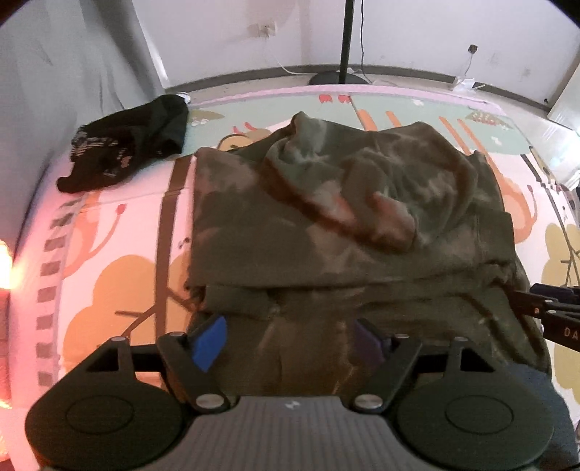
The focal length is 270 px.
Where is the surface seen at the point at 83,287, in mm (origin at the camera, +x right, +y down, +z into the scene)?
(-321, 51, 324)

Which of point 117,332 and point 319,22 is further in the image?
point 319,22

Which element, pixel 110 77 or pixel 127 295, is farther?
pixel 110 77

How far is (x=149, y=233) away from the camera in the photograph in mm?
360

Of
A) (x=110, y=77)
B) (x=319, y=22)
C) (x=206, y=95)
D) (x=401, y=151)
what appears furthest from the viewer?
(x=206, y=95)

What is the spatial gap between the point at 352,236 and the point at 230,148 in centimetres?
27.9

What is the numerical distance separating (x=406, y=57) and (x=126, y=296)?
1684 mm

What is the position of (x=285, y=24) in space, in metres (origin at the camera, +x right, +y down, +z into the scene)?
(-0.035, -1.107, 0.954)

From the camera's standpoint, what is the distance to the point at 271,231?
1.107ft

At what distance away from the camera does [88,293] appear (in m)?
0.32

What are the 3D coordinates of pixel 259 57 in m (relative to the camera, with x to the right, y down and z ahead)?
(-0.170, -1.014, 1.122)

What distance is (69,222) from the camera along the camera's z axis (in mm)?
377

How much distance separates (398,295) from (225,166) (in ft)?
0.99

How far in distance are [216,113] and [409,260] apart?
479mm

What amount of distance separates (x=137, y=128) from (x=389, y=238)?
0.45 metres

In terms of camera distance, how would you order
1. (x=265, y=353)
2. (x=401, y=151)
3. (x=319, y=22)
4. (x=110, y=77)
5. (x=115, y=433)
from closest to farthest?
(x=115, y=433) < (x=265, y=353) < (x=401, y=151) < (x=110, y=77) < (x=319, y=22)

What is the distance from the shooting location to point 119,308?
0.32 meters

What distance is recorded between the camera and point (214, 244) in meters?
0.31

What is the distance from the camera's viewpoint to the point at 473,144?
47.5cm

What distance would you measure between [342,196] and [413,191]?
0.11m

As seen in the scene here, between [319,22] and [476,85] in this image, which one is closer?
[319,22]

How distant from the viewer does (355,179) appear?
335 millimetres

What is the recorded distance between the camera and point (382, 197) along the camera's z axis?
1.017ft
